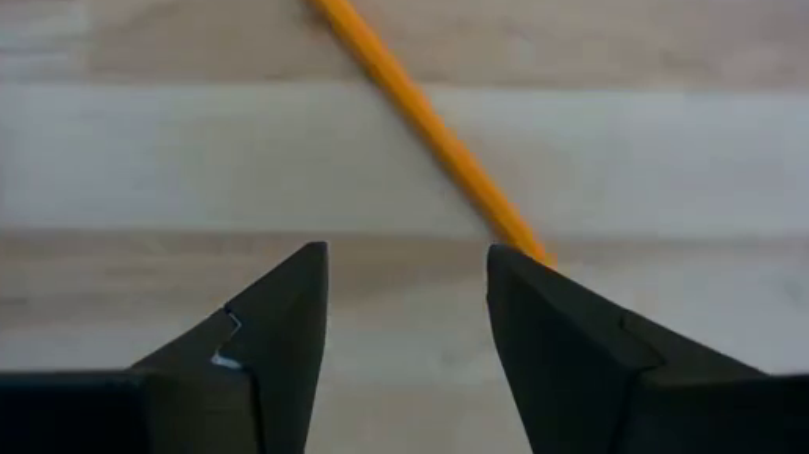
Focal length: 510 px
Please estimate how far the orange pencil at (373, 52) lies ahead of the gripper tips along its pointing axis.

The orange pencil at (373, 52): 0.054 meters.

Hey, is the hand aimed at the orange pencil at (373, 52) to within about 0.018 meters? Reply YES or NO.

NO

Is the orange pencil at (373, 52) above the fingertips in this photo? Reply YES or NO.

YES.

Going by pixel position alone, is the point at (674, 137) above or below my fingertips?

In the image, the point at (674, 137) is above the fingertips.

